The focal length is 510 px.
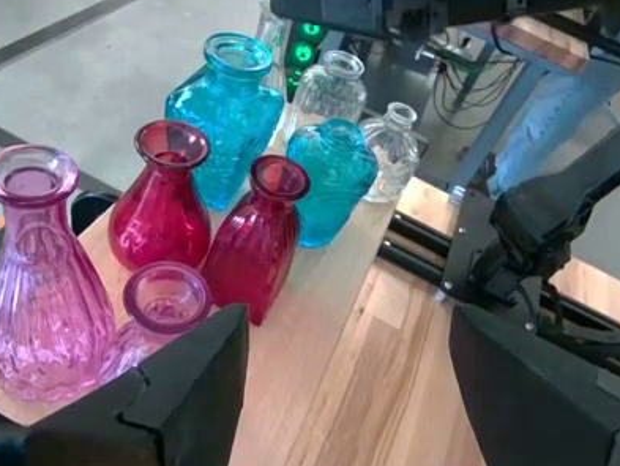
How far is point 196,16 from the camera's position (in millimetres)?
2693

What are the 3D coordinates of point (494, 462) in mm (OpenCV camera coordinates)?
(32, 40, 88)

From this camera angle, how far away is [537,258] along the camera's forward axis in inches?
21.77

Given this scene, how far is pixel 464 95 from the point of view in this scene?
268.5 cm

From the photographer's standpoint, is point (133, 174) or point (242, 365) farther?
point (133, 174)

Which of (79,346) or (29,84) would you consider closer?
(79,346)

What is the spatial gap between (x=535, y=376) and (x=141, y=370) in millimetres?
57

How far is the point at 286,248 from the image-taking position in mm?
321

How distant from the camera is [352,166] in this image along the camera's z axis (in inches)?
14.13

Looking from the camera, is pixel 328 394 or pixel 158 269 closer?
pixel 158 269

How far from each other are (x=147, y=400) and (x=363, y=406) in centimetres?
46.4

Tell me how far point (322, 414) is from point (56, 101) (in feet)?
6.21

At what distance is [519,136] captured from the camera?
1744 mm

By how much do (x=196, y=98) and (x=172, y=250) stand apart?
106mm

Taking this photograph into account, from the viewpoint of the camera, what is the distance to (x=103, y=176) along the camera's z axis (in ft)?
5.80

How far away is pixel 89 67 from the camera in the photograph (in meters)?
2.15

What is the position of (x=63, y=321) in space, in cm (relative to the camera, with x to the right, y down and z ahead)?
(-12.0, 4.3, 24.9)

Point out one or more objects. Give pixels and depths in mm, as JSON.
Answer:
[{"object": "shelf", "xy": [324, 285], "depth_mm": 395}]
